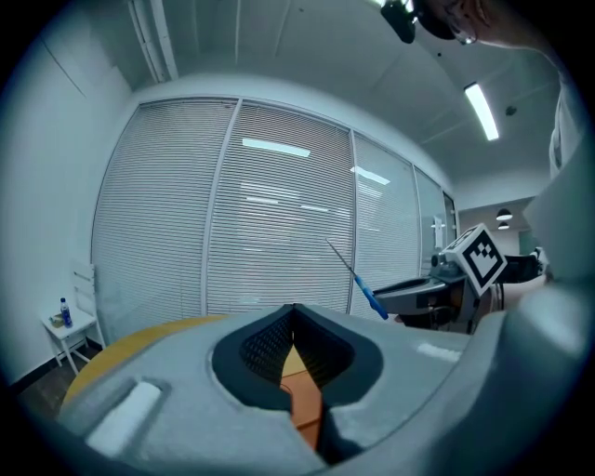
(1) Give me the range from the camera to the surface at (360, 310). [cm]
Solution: 110.1 cm
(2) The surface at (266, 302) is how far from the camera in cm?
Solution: 89.3 cm
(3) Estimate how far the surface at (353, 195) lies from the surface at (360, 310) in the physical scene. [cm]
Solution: 102.0 cm
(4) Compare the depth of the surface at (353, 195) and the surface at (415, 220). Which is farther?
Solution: The surface at (415, 220)
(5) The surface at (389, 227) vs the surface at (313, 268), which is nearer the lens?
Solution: The surface at (313, 268)
